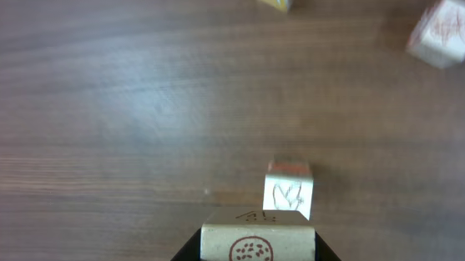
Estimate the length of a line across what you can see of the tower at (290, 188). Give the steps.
Actual size ~ 3.2 cm
Endpoints: (264, 186), (312, 190)
Size in pixels = sqrt((312 - 264)**2 + (190 - 186)**2) = 48 px
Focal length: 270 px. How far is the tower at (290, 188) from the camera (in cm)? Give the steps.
Depth = focal length * actual size / size in pixels = 270 * 3.2 / 48 = 18.0 cm
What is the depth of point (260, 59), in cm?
22.3
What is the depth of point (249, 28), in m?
0.222
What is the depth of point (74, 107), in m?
0.256
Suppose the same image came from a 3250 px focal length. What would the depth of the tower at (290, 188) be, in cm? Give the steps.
Depth = focal length * actual size / size in pixels = 3250 * 3.2 / 48 = 216.7 cm
